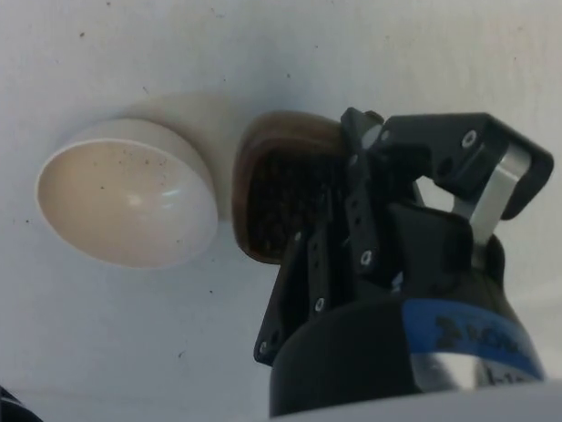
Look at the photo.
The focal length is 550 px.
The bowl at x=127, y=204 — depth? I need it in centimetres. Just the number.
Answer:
42.5
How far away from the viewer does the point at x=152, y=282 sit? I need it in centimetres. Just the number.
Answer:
51.0
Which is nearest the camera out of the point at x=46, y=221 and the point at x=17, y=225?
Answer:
point at x=46, y=221
